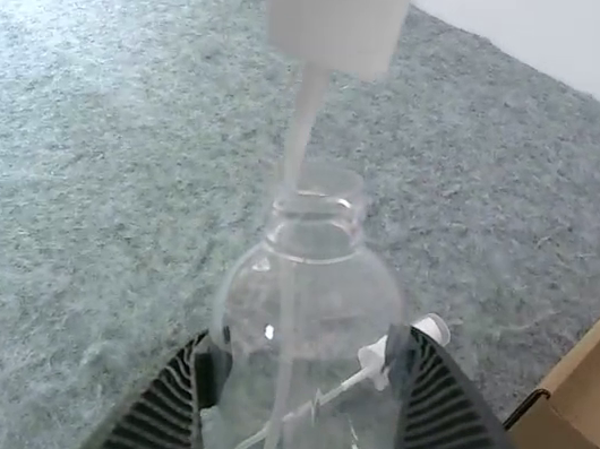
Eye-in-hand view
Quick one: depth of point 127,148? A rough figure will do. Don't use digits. thirty-one centimetres
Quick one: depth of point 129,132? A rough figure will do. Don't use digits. thirty-one centimetres
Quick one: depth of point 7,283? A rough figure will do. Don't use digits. twenty-five centimetres
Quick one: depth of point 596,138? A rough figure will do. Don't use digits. thirty-three centimetres
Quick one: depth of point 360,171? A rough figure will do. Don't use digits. thirty centimetres
